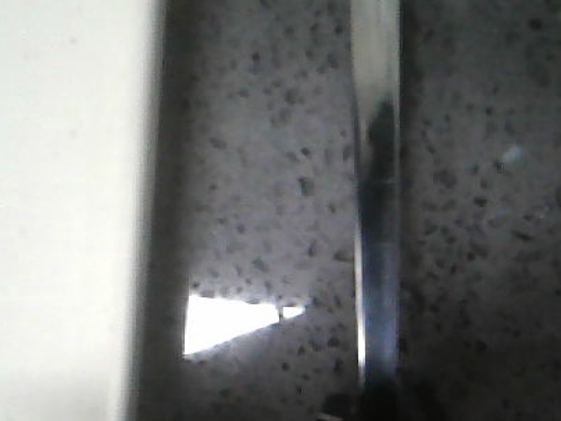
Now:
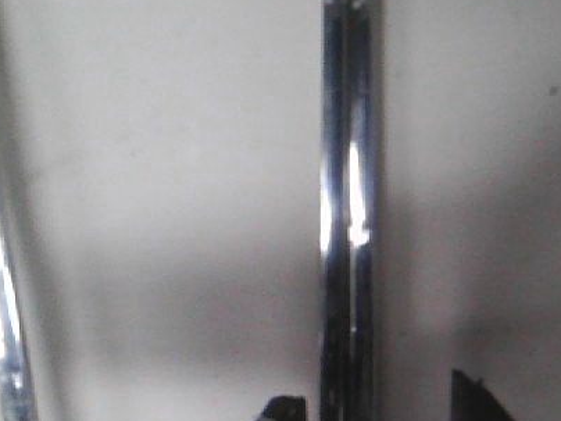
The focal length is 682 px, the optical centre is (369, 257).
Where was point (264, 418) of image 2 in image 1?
on the gripper
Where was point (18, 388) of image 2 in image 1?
out of view
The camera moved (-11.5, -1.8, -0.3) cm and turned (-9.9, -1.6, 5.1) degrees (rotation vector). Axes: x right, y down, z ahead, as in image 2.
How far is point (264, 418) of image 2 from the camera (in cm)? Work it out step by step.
Same point in image 1: it moves with the camera, so can't triangulate
Depth by eye ≈ 10.2 cm
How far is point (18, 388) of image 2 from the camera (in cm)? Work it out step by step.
Same point in image 1: out of view, so can't triangulate
Depth by eye ≈ 13.8 cm
